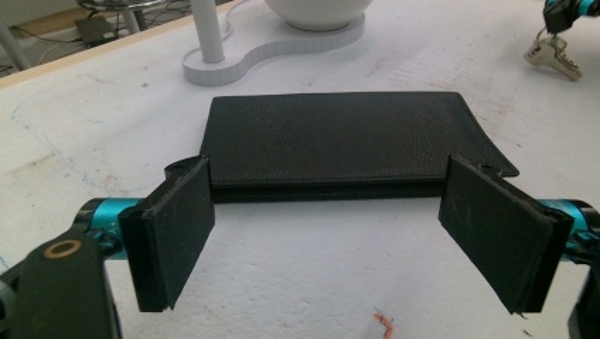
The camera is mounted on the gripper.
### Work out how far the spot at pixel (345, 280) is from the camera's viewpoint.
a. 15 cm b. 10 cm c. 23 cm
a. 15 cm

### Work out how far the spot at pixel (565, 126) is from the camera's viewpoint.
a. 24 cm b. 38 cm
a. 24 cm

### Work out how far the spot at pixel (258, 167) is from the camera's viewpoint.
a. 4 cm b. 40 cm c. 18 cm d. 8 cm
c. 18 cm

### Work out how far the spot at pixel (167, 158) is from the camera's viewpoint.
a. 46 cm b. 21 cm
b. 21 cm

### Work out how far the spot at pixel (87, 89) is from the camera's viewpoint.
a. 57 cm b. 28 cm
b. 28 cm

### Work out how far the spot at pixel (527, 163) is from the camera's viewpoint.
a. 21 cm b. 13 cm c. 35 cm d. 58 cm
a. 21 cm

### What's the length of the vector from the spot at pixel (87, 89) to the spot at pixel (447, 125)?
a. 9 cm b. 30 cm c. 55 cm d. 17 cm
b. 30 cm

